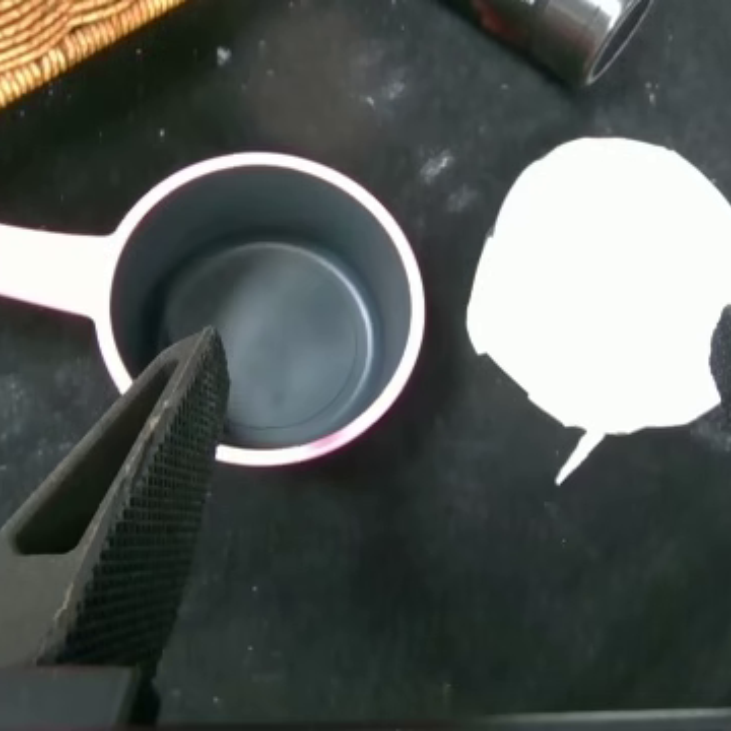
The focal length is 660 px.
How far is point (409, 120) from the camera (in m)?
0.255
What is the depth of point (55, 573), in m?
0.071
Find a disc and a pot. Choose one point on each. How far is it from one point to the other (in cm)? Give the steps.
Disc: pixel (616, 275), depth ≈ 22.5 cm
Pot: pixel (267, 305), depth ≈ 23.0 cm
Gap in the image plane ≈ 12.1 cm
Depth gap = 23.0 − 22.5 = 0.5 cm
Total distance = √(gap in the image plane² + depth gap²) = √(12.1² + 0.5²) = 12.1 cm
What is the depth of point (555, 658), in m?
0.224
